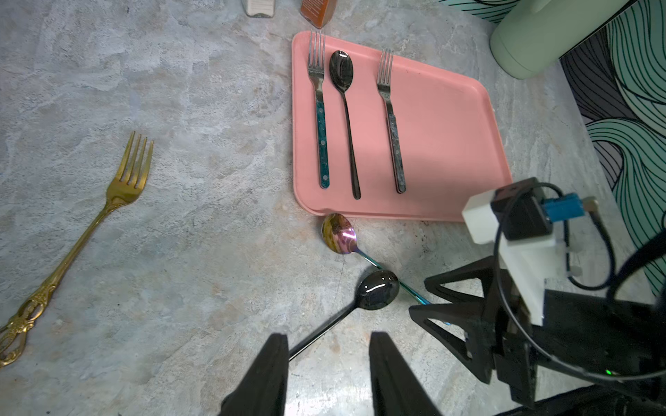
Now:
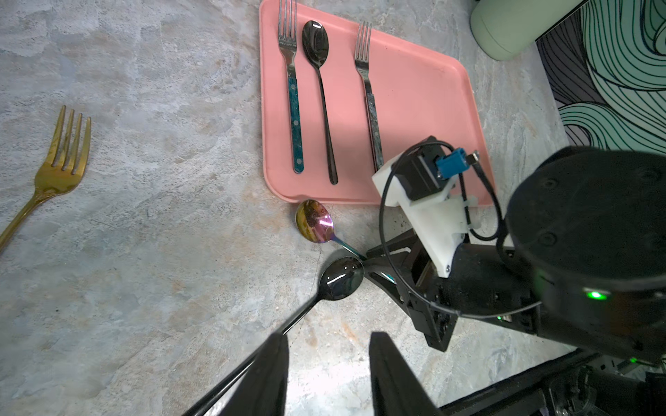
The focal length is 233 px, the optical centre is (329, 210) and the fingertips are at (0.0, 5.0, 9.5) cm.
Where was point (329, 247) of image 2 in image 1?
[351, 258]
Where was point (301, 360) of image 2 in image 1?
[325, 365]
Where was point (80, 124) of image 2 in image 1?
[144, 145]
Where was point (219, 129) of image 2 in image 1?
[255, 149]
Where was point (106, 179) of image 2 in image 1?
[161, 192]
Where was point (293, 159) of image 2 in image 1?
[320, 176]
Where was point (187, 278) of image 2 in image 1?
[225, 282]
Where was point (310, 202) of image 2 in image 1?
[336, 216]
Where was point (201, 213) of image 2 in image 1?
[238, 224]
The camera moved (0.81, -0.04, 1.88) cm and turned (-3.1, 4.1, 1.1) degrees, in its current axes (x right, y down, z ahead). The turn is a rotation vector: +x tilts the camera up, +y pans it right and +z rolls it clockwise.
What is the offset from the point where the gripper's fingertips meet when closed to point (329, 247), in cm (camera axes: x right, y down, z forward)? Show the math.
Same point in image 1: (351, 258)
Lens distortion: small
Without the rotation = (351, 258) rotated by (3.1, -4.1, -1.1) degrees = (335, 245)
Parallax in x = 335 - 329 = 6 px, too small to triangulate
Estimated depth ~ 26.8 cm
Right of the camera ~ 0.0 cm
Down from the camera ~ 4.0 cm
Offset = (right, down, depth) - fingertips = (0.0, 4.0, 26.8) - (0.0, 5.0, 9.5) = (0.0, -1.0, 17.3) cm
If I closed now, would that point be between the fingertips? no
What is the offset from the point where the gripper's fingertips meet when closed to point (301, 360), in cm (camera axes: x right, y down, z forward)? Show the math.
Same point in image 1: (325, 365)
Lens distortion: small
Without the rotation = (325, 365) rotated by (3.1, -4.1, -1.1) degrees = (311, 348)
Parallax in y = 348 - 360 = -12 px
Pixels from centre = 348 - 210 = 138 px
Depth = (focal length * move down - pixels from centre * move ahead) / parallax = (233 * (-0.04) - 138 * 1.88) / (-12) = (-9.32 - 259.44) / (-12) = -268.76 / (-12) = 22.4 cm
Right of the camera ~ -2.6 cm
Down from the camera ~ 13.6 cm
Offset = (right, down, depth) - fingertips = (-2.6, 13.6, 22.4) - (0.0, 5.0, 9.5) = (-2.6, 8.6, 12.9) cm
If I closed now, would that point be between the fingertips? no
